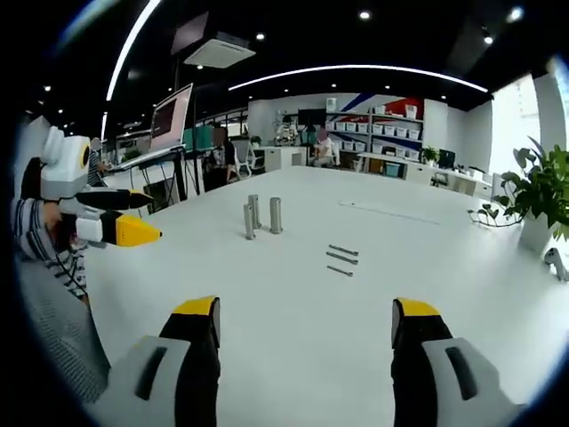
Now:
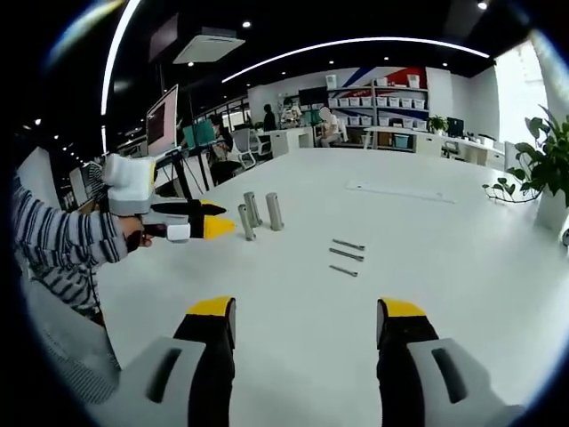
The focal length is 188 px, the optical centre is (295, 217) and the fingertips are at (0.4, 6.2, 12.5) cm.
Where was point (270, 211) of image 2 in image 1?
[272, 214]
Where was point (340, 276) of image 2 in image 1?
[336, 276]
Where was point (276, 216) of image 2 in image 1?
[276, 220]
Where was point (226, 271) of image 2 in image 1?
[225, 265]
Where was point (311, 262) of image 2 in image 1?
[309, 262]
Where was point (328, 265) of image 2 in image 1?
[325, 266]
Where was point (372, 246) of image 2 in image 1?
[365, 254]
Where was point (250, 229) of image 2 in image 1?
[251, 229]
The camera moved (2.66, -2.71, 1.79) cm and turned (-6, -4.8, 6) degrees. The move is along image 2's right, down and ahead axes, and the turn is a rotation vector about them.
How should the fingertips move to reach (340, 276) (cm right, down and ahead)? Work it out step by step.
Same point in image 1: (336, 276)
Lens distortion: small
With the camera's turn undone = (336, 276) rotated by (6, 4.8, -6) degrees = (357, 251)
Shift in y = 251 − 276 = -25 px
Pixels from centre = 251 − 217 = 34 px
Depth = (focal length × move down − pixels from centre × move ahead) ÷ shift = (188 × (-2.71) − 34 × 1.79) ÷ (-25) = (-509.48 − 60.86) ÷ (-25) = -570.34 ÷ (-25) = 22.8 cm
Right of the camera ≈ 5.8 cm
Down from the camera ≈ 7.5 cm
Offset = (right, down, depth) − fingertips = (5.8, 7.5, 22.8) − (0.4, 6.2, 12.5) = (5.4, 1.3, 10.3) cm
Is that point where the fingertips would close? no
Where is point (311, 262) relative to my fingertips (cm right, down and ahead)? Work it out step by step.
Same point in image 1: (309, 262)
Lens distortion: small
With the camera's turn undone = (309, 262) rotated by (6, 4.8, -6) degrees = (328, 240)
Shift in y = 240 − 262 = -22 px
Pixels from centre = 240 − 217 = 23 px
Depth = (focal length × move down − pixels from centre × move ahead) ÷ shift = (188 × (-2.71) − 23 × 1.79) ÷ (-22) = (-509.48 − 41.17) ÷ (-22) = -550.65 ÷ (-22) = 25.0 cm
Right of the camera ≈ 2.1 cm
Down from the camera ≈ 6.2 cm
Offset = (right, down, depth) − fingertips = (2.1, 6.2, 25.0) − (0.4, 6.2, 12.5) = (1.7, 0.0, 12.5) cm
Is that point where the fingertips would close? no
